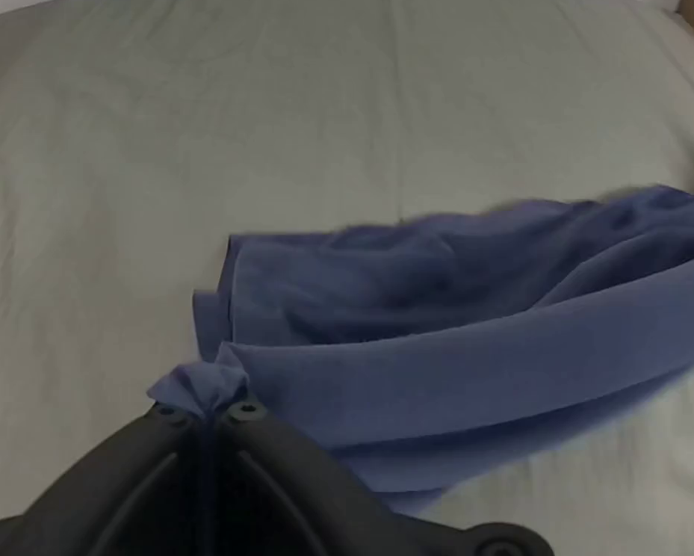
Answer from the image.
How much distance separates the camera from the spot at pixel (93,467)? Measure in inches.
2.6 in.
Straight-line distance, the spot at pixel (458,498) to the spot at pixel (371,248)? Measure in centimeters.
14.9 cm.
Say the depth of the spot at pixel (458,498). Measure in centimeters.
20.9 cm.
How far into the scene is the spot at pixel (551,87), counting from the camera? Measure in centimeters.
39.4 cm.
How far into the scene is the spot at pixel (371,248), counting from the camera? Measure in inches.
10.1 in.
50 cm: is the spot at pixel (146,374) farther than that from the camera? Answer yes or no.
No.
